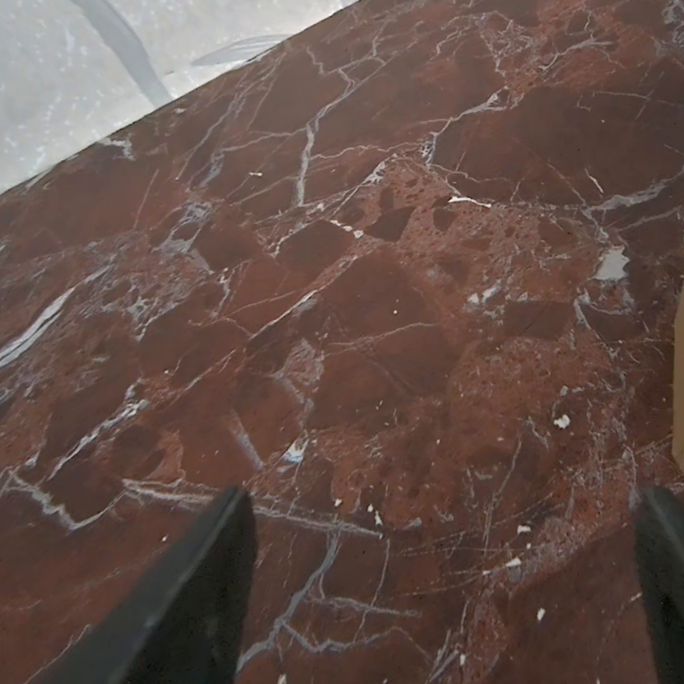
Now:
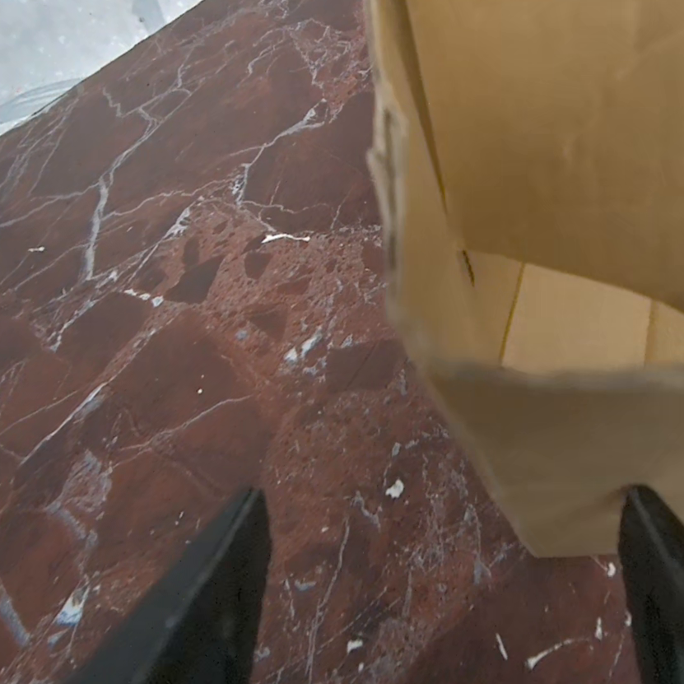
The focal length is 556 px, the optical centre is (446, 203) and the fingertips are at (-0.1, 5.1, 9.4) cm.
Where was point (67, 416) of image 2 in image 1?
[286, 309]
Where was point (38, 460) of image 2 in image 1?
[264, 338]
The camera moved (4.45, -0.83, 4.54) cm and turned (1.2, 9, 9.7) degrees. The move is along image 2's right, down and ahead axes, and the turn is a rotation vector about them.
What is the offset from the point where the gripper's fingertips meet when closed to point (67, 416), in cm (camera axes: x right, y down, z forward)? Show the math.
In image 1: (286, 309)
Lens distortion: small
With the camera's turn undone = (286, 309) rotated by (-1.2, -9, -9.7) degrees = (209, 362)
Disparity in x = 209 - 67 = 142 px
Pixels from centre = 209 - 446 = -237 px
Depth = (focal length * move right - pixels from centre * move ahead) / disparity = (556 * 4.45 - (-237) * 4.54) / 142 = (2474.2 - (-1075.98)) / 142 = 3550.18 / 142 = 25.0 cm
Right of the camera: about -17.1 cm
Down from the camera: about 9.0 cm
From the fingertips = (right, down, depth) - fingertips = (-17.1, 9.0, 25.0) - (-0.1, 5.1, 9.4) = (-17.0, 3.9, 15.6) cm
Would closing now pinch that exact spot? no
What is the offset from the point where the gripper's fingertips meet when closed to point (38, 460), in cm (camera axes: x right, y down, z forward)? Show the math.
In image 1: (264, 338)
Lens distortion: small
With the camera's turn undone = (264, 338) rotated by (-1.2, -9, -9.7) degrees = (189, 398)
Disparity in x = 189 - 38 = 151 px
Pixels from centre = 189 - 446 = -257 px
Depth = (focal length * move right - pixels from centre * move ahead) / disparity = (556 * 4.45 - (-257) * 4.54) / 151 = (2474.2 - (-1166.78)) / 151 = 3640.98 / 151 = 24.1 cm
Right of the camera: about -17.7 cm
Down from the camera: about 10.5 cm
From the fingertips = (right, down, depth) - fingertips = (-17.7, 10.5, 24.1) - (-0.1, 5.1, 9.4) = (-17.6, 5.4, 14.7) cm
Would closing now pinch that exact spot? no
